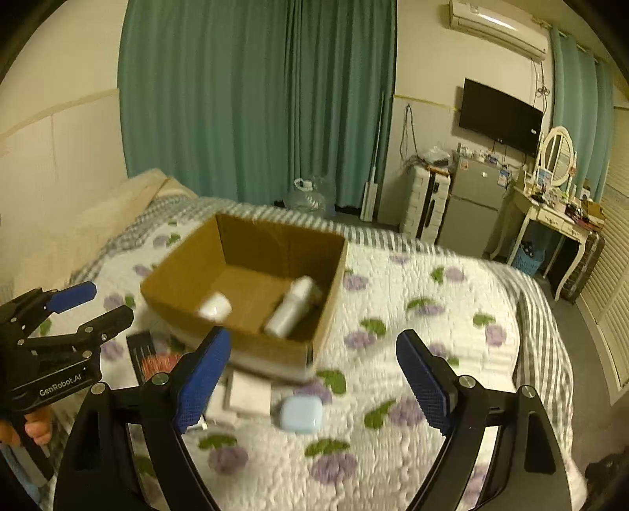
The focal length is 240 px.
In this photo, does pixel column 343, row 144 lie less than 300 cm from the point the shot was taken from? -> yes
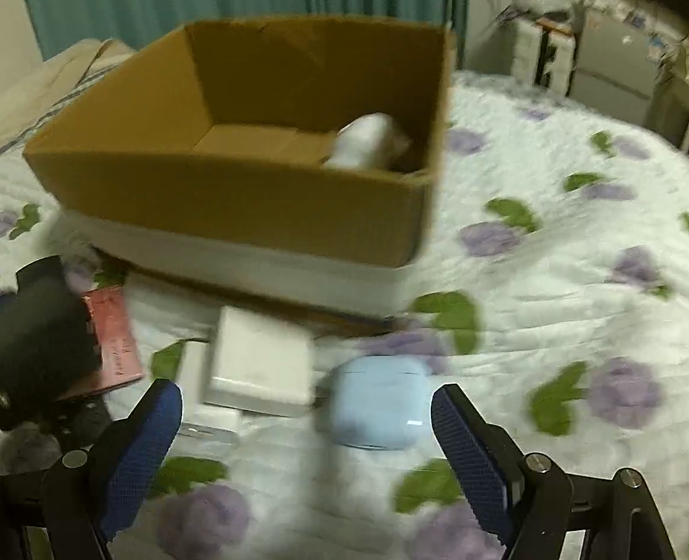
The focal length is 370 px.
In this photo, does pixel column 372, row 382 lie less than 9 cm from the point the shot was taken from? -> no
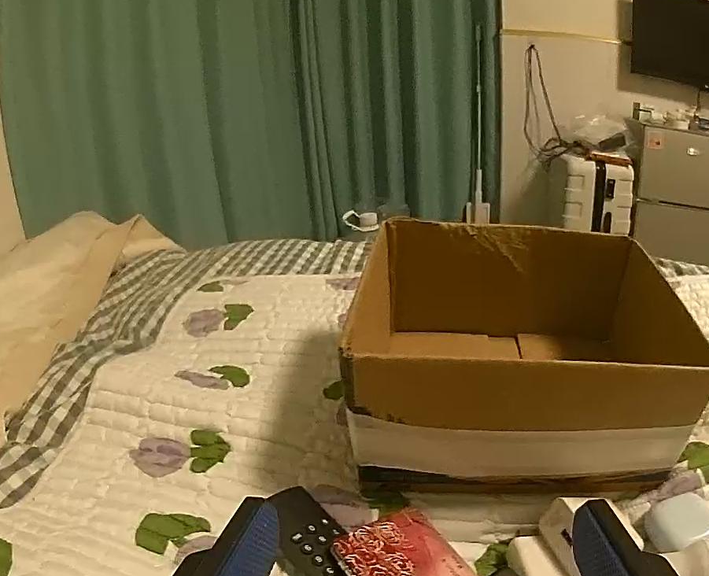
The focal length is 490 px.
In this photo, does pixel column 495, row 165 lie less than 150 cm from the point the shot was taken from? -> no
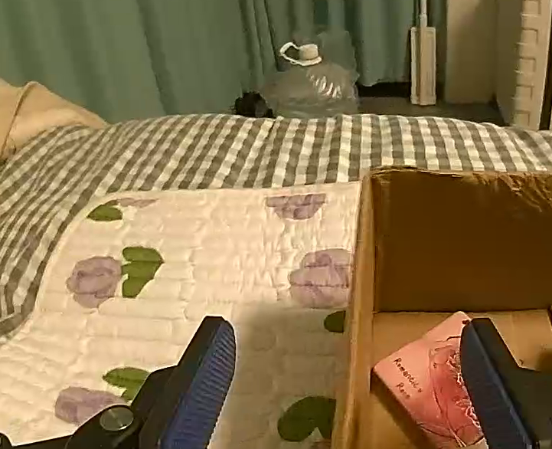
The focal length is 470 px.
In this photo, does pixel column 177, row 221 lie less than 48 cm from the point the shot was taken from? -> yes
